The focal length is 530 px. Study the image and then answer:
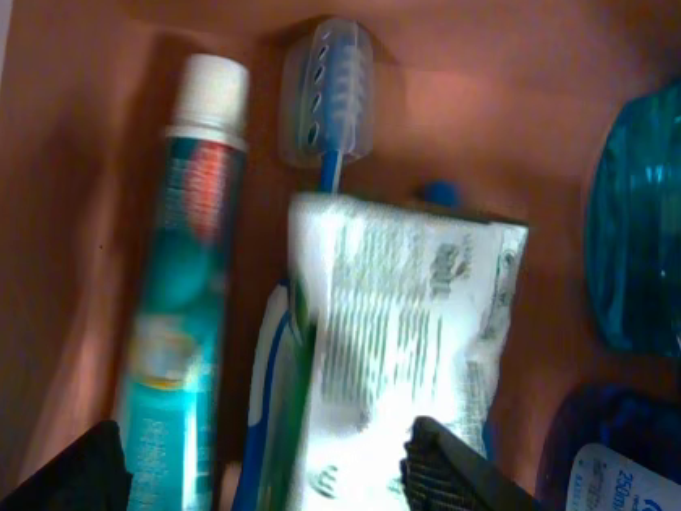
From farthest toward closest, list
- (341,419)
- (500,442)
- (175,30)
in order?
(500,442) → (175,30) → (341,419)

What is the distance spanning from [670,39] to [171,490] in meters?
0.17

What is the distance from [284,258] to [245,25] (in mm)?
67

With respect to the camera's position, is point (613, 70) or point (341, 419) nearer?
point (341, 419)

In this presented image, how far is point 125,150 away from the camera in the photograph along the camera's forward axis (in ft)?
0.47

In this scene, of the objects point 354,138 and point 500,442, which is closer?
point 354,138

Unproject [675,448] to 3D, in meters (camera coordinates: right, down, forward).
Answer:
(0.083, 0.048, 0.142)

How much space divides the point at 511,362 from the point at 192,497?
105 millimetres

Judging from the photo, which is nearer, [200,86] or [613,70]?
[200,86]

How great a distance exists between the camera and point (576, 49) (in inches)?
5.96

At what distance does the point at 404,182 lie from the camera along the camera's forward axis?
0.545 ft

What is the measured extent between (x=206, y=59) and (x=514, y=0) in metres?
0.07

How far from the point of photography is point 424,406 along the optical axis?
0.356 ft

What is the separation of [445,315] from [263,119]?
0.08 m

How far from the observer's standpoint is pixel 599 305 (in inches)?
6.87

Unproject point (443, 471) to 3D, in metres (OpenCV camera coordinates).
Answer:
(0.015, 0.032, 0.079)

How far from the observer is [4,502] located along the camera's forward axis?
0.196 feet

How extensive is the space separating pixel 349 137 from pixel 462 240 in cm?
4.5

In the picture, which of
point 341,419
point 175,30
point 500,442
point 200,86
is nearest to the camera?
point 341,419

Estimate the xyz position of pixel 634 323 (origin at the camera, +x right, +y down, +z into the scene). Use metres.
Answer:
(0.083, 0.020, 0.161)

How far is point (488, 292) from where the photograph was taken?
0.366 ft

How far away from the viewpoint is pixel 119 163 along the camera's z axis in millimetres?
143

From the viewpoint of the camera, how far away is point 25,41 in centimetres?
6.9
